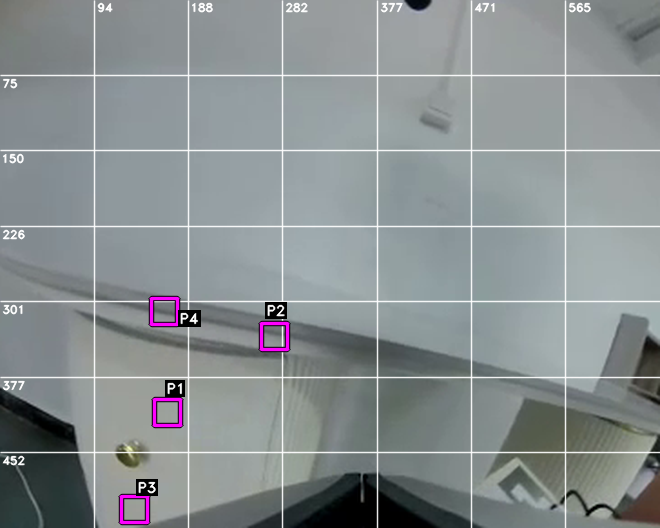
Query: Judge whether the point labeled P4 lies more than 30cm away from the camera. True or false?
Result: false
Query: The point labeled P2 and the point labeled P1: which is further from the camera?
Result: Checking the point labeled P2 against the point labeled P1, the farther from the camera turns out to be the point labeled P1.
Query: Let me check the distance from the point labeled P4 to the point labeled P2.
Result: The straight-line distance between the point labeled P4 and the point labeled P2 is 6.9cm.
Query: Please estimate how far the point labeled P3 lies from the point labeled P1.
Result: The distance of the point labeled P3 from the point labeled P1 is about 15.4cm.
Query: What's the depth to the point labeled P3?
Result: The point labeled P3 sits 19.9cm from the camera.
